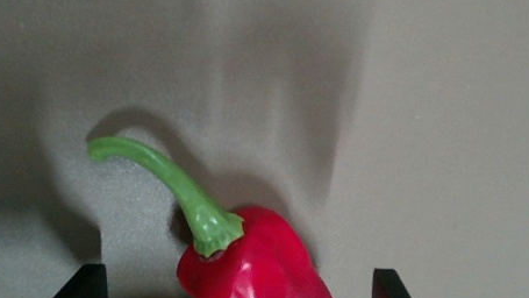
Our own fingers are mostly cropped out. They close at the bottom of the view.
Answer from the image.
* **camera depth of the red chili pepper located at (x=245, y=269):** 5.3 inches.
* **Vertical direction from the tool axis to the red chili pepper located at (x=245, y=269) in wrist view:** Up.
